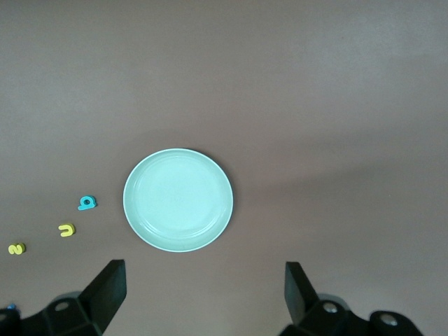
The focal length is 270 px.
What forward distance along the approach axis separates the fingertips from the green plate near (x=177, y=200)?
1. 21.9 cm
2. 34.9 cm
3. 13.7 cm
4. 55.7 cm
2
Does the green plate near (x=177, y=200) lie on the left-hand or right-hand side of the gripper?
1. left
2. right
1
